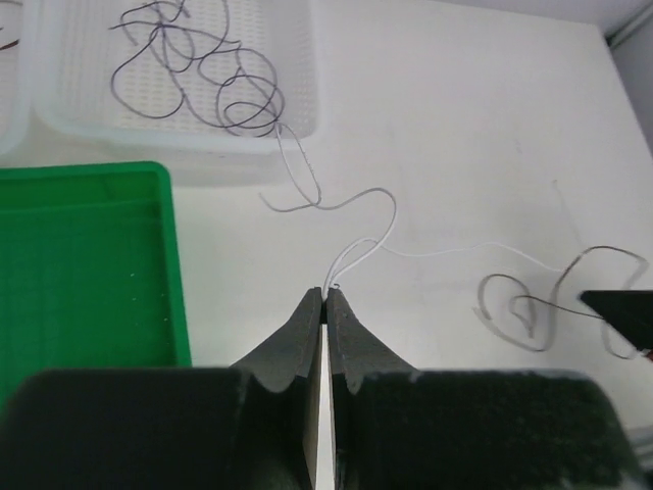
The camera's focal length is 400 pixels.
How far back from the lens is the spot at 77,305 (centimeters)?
Its depth is about 38.5 centimeters.

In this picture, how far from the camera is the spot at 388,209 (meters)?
Looks like 0.516 meters.

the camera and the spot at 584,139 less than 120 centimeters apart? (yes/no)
yes

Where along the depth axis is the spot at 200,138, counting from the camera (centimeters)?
Maybe 36.7 centimeters.

